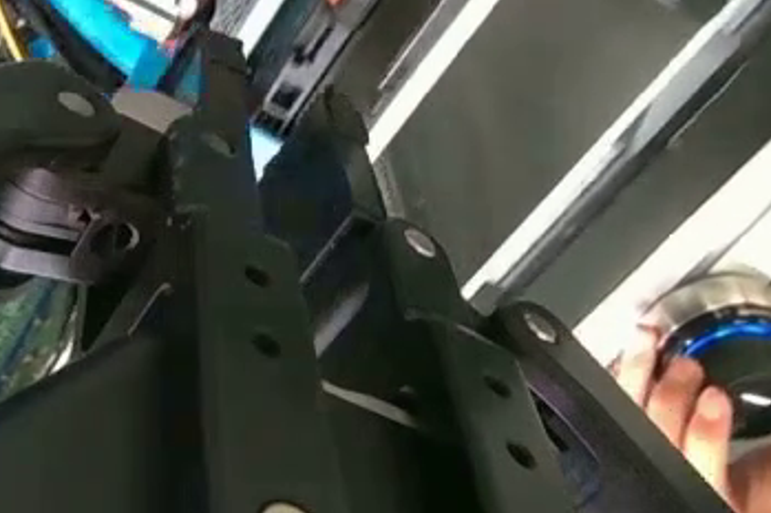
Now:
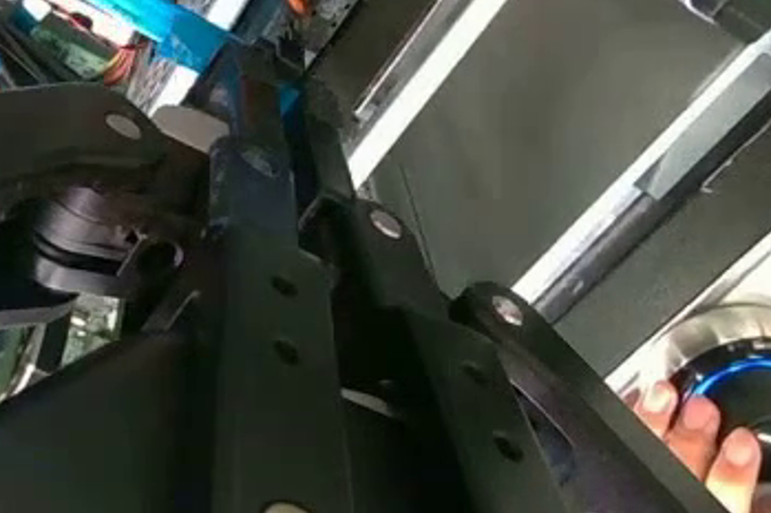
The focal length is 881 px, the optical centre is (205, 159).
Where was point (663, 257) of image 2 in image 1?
[639, 204]
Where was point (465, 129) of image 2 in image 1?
[470, 108]
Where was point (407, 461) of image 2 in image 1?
on the gripper
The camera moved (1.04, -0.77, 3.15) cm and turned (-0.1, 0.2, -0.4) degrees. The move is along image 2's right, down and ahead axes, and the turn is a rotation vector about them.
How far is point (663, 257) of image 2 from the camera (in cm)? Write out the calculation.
Match in image 1: (639, 204)
Lens distortion: small
With the camera's turn undone = (639, 204) rotated by (0.1, -0.2, 0.4) degrees = (635, 205)
Parallax in y = 205 - 257 = -52 px
Pixels from centre = 205 - 159 = 46 px
Depth = (focal length * move down - pixels from centre * move ahead) / parallax = (881 * (-0.77) - 46 * 3.15) / (-52) = (-678.37 - 144.9) / (-52) = -823.27 / (-52) = 15.8 cm
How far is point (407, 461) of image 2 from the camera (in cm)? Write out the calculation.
Match in image 1: it moves with the camera, so can't triangulate
Depth ≈ 8.6 cm
